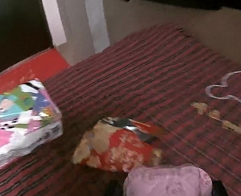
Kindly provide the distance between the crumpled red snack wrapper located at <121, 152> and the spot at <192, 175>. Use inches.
4.8 inches
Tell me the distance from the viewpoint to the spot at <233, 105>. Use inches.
10.1 inches
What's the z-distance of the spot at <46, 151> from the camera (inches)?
10.2 inches
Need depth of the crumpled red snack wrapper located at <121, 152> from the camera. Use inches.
8.6 inches
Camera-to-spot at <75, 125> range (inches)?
11.3 inches
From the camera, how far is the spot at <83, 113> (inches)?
12.0 inches
